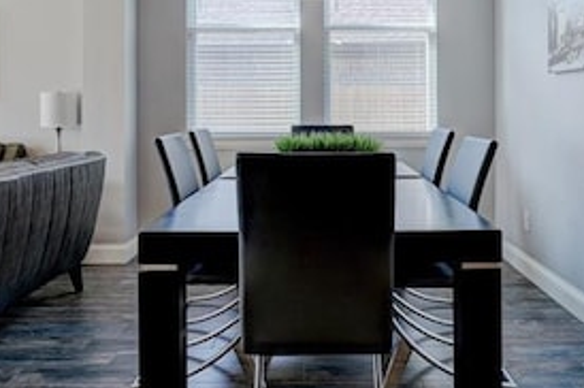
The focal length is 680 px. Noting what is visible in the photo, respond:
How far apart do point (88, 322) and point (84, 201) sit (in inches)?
25.3

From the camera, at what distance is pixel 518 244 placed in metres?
4.51

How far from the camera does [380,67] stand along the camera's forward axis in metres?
4.96

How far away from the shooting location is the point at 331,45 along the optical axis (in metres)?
4.94

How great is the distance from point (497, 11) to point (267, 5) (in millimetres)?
1703

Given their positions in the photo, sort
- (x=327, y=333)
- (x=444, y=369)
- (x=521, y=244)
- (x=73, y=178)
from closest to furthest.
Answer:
1. (x=327, y=333)
2. (x=444, y=369)
3. (x=73, y=178)
4. (x=521, y=244)

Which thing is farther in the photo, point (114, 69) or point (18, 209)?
point (114, 69)

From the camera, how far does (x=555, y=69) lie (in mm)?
3558

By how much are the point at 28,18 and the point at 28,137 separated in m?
0.87

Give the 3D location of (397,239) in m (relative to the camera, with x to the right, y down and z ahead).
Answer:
(0.30, 0.12, 1.93)

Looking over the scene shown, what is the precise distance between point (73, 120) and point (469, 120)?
9.36 ft

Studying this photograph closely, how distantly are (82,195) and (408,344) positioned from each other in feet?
6.29

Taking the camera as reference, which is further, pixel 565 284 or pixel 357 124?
pixel 357 124

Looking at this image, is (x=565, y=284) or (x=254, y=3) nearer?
(x=565, y=284)

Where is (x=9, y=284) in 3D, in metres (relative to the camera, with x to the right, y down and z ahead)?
(-1.19, 0.37, 2.99)

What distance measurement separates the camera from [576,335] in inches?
126

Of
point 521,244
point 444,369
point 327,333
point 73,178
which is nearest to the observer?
point 327,333

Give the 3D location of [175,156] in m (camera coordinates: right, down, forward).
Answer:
(-0.51, -0.18, 3.04)

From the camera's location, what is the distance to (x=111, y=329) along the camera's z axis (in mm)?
3441

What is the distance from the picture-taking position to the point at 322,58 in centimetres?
494

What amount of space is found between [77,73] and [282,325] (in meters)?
3.64

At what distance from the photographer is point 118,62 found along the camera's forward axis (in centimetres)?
462

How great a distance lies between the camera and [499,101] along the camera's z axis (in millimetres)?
4833
